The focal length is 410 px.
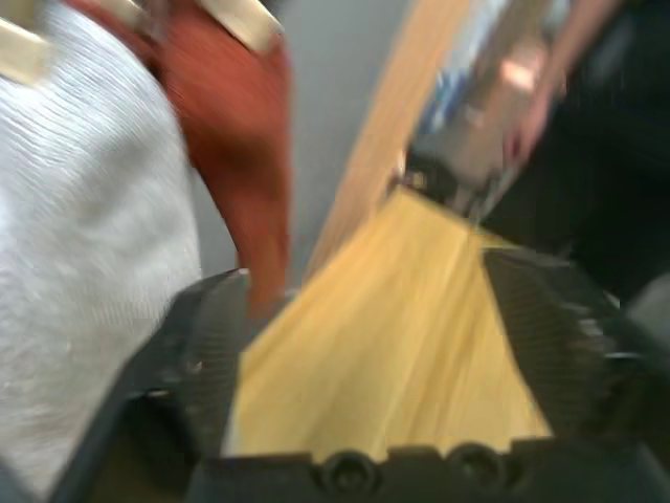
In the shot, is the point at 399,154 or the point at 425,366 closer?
the point at 425,366

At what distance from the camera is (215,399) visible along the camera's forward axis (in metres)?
0.079

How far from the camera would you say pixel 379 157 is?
1.297 ft

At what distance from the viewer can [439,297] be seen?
0.339 m

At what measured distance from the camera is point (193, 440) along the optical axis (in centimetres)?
7.0

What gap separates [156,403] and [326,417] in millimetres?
171

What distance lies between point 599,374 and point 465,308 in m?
0.280

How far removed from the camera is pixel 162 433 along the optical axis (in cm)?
6.7

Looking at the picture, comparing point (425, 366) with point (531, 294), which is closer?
point (531, 294)

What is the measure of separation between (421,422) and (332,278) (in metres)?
0.116

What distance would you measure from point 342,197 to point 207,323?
1.159ft

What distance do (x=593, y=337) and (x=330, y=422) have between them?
0.177 metres

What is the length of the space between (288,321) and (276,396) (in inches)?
2.01

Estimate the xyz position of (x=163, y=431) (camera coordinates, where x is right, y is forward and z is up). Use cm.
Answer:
(-2.9, 6.7, -3.0)

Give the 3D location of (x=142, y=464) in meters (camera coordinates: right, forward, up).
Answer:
(-0.031, 0.064, -0.034)

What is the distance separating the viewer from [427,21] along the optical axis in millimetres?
326

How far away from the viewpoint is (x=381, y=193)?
1.385 ft

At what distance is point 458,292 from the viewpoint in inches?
13.87

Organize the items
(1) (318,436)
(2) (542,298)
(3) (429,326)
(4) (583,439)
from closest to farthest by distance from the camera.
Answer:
(4) (583,439) < (2) (542,298) < (1) (318,436) < (3) (429,326)

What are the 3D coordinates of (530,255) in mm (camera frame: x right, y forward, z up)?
(44, 96, -1)

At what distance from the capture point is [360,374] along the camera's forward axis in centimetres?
24.9

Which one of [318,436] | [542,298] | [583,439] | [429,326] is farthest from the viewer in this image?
[429,326]

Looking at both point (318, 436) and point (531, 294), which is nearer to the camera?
point (531, 294)
